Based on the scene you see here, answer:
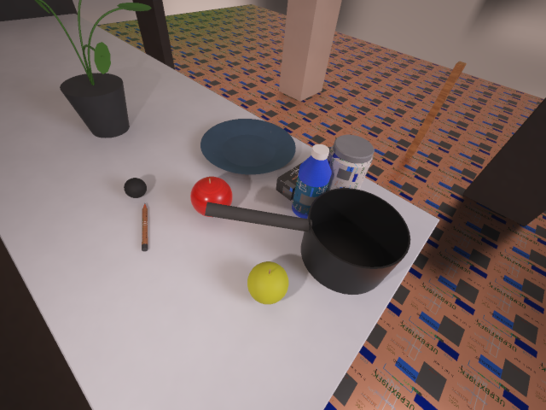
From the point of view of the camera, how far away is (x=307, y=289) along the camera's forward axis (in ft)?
1.494

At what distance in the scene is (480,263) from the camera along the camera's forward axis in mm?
1536

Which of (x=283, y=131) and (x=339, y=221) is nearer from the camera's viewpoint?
(x=339, y=221)

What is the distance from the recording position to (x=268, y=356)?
1.251ft

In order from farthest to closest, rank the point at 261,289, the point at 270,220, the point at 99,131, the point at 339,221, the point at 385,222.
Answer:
the point at 99,131 → the point at 339,221 → the point at 385,222 → the point at 270,220 → the point at 261,289

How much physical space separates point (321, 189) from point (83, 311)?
1.437 feet

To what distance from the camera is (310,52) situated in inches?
94.60

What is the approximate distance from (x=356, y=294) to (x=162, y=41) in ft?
6.435

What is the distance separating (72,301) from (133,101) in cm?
65.0

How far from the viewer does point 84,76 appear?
0.659 metres

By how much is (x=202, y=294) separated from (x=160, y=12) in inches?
73.84

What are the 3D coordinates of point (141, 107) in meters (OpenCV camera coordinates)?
(-0.406, -0.301, 0.811)

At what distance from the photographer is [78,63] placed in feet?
3.217

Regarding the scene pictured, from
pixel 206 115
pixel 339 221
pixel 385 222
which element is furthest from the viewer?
pixel 206 115

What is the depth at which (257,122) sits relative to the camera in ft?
2.524

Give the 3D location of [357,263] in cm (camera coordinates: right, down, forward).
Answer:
(15.8, 11.0, 49.5)

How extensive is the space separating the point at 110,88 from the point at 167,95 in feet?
0.868

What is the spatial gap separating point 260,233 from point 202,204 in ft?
0.415

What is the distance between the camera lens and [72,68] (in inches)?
37.34

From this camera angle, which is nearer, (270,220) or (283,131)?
(270,220)

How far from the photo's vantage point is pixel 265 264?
0.417 meters

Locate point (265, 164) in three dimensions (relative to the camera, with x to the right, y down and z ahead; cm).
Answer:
(-1.8, -10.3, 66.7)
